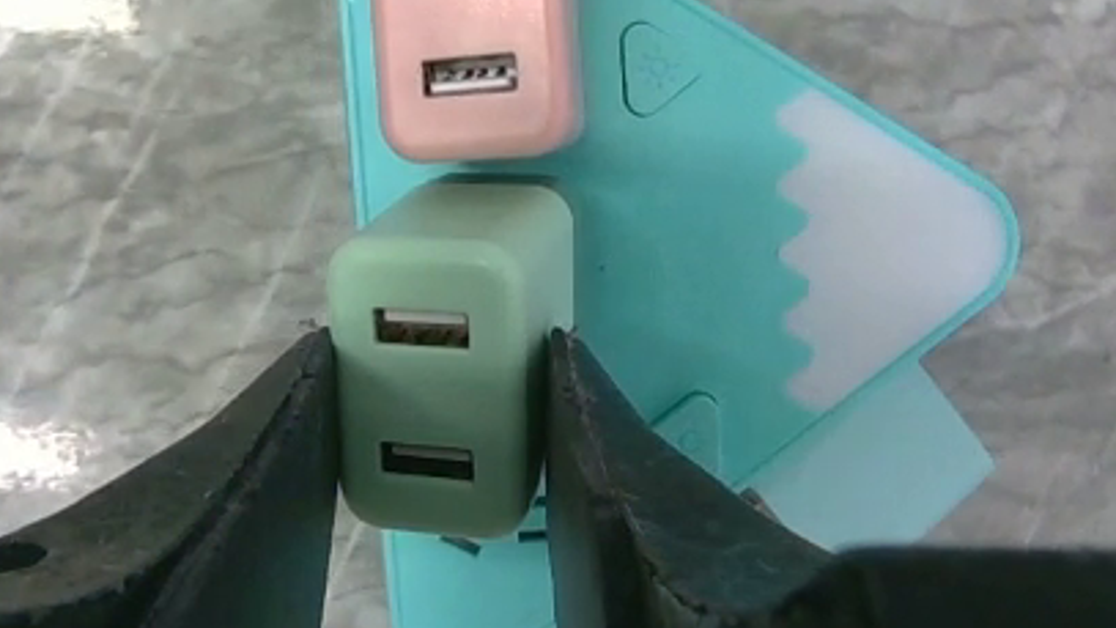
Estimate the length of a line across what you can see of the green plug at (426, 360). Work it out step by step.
Actual size ≈ 2.6 cm
Opposite edges: (338, 360), (541, 360)
Size in the image = 541 - 338 = 203 px
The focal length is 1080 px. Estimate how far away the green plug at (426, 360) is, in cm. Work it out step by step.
Depth = focal length · actual size / size in the image = 1080 · 2.6 / 203 = 13.8 cm
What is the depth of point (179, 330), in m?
0.214
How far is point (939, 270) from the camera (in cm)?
18.6
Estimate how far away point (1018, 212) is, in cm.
24.4
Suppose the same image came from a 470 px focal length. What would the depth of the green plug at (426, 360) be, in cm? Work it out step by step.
Depth = focal length · actual size / size in the image = 470 · 2.6 / 203 = 6.0 cm
